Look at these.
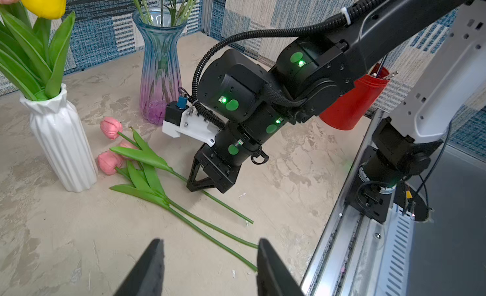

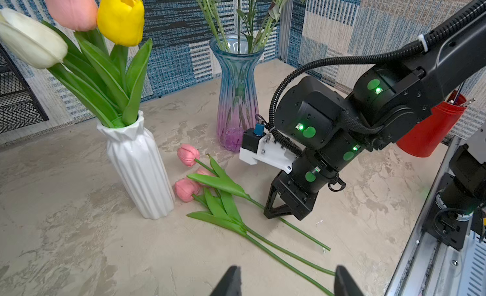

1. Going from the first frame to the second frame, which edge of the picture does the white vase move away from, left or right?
left
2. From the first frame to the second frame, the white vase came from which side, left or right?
left
